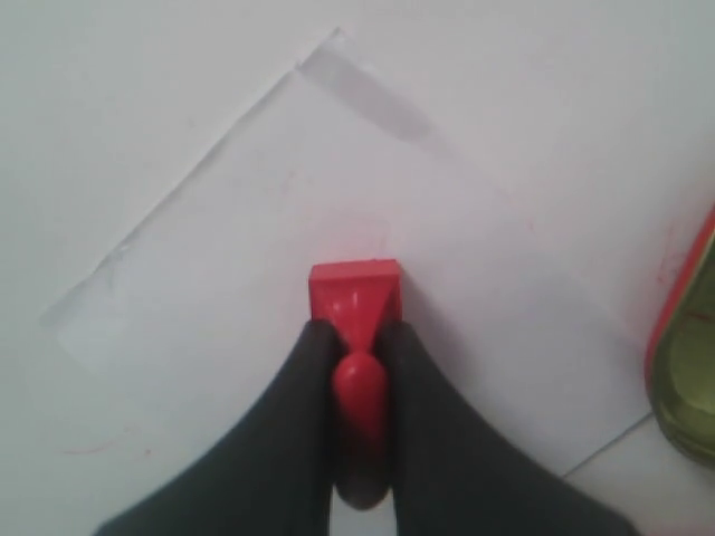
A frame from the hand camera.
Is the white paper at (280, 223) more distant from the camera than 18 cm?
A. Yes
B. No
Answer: B
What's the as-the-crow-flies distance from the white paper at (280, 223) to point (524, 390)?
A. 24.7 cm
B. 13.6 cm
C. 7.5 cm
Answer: C
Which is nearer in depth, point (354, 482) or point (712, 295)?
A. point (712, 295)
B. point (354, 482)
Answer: B
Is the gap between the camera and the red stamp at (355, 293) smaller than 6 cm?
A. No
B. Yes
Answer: A
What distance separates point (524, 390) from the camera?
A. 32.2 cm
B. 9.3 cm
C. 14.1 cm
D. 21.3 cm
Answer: C
